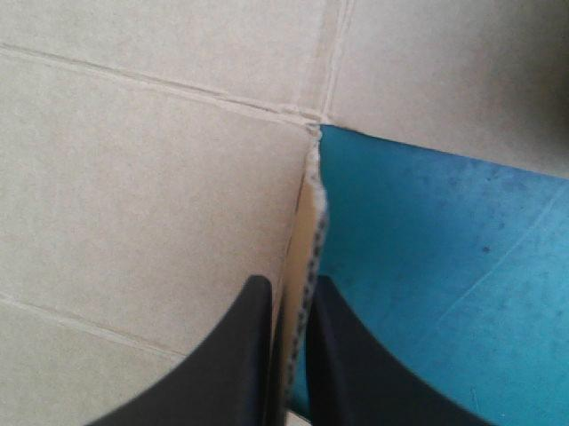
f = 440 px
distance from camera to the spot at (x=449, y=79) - 5 inches
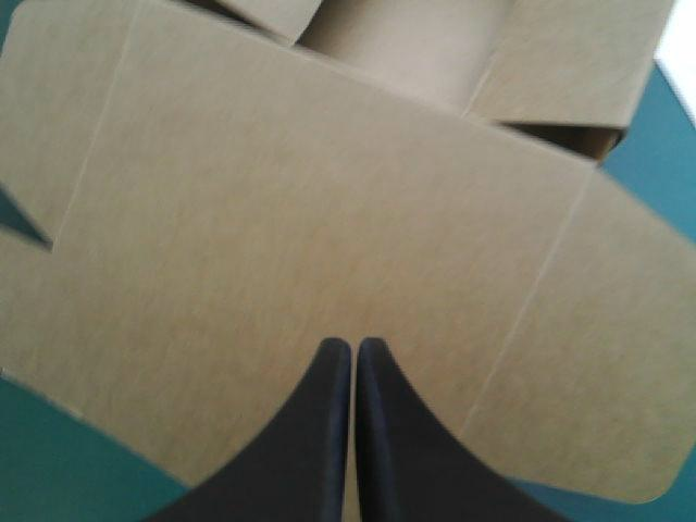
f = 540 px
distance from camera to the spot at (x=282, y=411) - 3 inches
